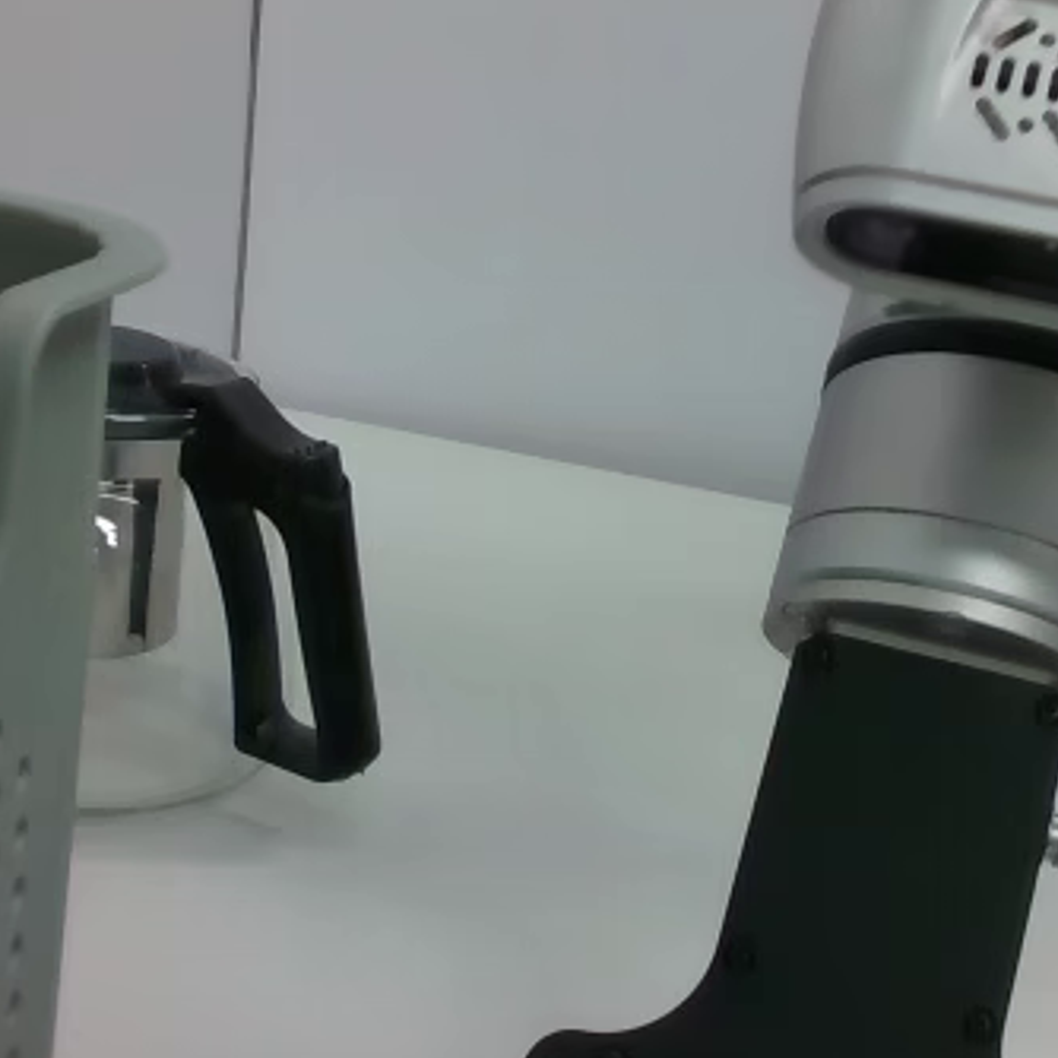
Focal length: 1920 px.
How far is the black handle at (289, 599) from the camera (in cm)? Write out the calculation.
Real span ≈ 10.9 cm
Edge pixels: (238, 377), (331, 782)
Span in the image = sqrt((331 - 238)^2 + (782 - 377)^2) = 416 px
Distance = focal length * real span / span in the image = 1920 * 10.9 / 416 = 50.3 cm
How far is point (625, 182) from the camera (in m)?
0.864
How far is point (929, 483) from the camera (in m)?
0.267
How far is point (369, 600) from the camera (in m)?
0.706
